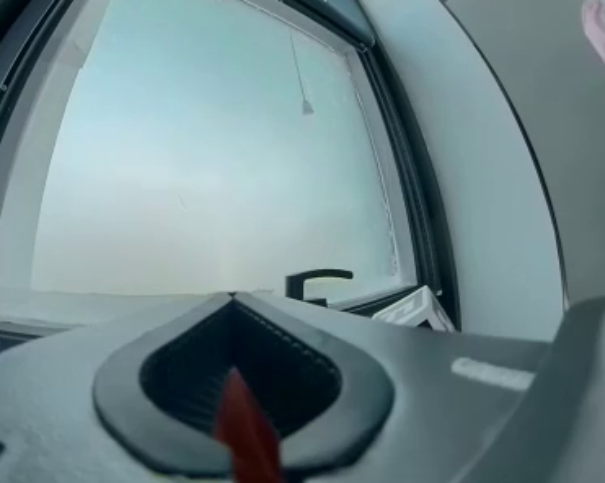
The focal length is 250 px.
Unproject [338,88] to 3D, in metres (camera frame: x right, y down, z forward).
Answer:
(0.124, -0.419, 0.631)

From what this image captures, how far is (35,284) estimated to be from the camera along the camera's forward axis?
6.78 inches

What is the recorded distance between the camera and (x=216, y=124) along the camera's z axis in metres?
0.349

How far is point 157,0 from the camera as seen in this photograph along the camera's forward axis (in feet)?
0.906

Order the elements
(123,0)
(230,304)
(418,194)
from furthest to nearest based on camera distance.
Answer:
(418,194)
(123,0)
(230,304)

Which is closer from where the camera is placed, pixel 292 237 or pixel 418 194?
pixel 292 237

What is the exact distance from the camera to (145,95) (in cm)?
26.8

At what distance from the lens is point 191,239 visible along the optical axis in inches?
12.08

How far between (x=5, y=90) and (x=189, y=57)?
31.2 centimetres

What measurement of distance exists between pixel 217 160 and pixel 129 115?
150mm

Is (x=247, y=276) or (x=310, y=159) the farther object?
(x=310, y=159)

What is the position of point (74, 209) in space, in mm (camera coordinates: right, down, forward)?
(-258, -23, 205)

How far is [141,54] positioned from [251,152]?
0.257 metres

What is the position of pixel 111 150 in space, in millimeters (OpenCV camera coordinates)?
(-240, -108, 236)

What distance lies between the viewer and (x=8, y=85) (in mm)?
99

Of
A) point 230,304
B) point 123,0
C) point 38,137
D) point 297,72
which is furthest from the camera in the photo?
point 297,72

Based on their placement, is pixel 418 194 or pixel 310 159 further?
pixel 418 194

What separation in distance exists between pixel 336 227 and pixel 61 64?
0.561 m

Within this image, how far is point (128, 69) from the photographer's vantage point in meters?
0.247

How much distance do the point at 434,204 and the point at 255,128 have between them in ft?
1.639

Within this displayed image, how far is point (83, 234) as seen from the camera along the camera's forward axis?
8.39 inches

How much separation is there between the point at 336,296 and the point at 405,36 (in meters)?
0.817

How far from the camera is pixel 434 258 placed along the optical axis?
62.7 centimetres
